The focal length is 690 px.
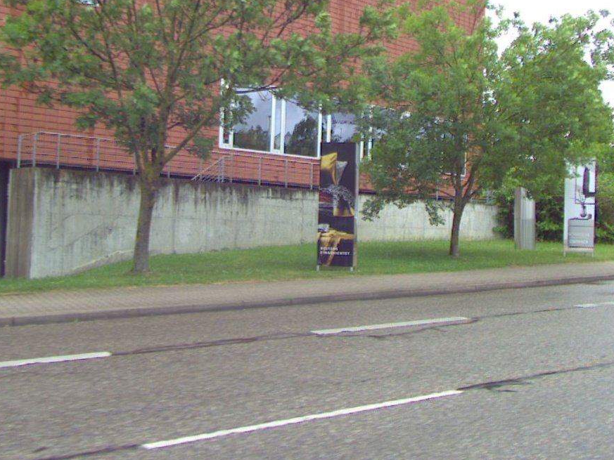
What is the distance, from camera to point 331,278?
1505 centimetres

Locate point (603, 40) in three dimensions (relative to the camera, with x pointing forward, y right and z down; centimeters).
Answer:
(1892, 766, -479)

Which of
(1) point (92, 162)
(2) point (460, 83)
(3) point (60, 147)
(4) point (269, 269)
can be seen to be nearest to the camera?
(4) point (269, 269)

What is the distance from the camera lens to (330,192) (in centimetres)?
1766

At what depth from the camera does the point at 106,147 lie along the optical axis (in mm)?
22144

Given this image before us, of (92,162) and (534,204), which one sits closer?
(92,162)

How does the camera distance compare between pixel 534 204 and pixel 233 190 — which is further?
pixel 534 204

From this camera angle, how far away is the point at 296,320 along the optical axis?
10251 millimetres

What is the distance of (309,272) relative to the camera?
52.4 feet

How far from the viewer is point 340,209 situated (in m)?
17.6

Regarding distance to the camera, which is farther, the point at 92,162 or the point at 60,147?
the point at 92,162

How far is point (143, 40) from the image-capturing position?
41.3ft

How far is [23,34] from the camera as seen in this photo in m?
12.4

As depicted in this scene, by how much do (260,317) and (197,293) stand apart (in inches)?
90.3

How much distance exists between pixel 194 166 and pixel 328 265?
9120mm

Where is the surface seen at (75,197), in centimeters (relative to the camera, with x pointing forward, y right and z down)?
(1970, -679, -90)

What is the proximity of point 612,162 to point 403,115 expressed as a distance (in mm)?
21858

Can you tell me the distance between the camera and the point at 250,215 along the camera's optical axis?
2420 centimetres

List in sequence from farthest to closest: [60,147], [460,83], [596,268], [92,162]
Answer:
1. [92,162]
2. [60,147]
3. [596,268]
4. [460,83]

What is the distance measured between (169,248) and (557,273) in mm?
11125

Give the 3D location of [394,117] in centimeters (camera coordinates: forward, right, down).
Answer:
(1976, 241, -304)

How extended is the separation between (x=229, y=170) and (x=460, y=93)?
8.59 m

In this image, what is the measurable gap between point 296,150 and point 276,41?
51.4ft
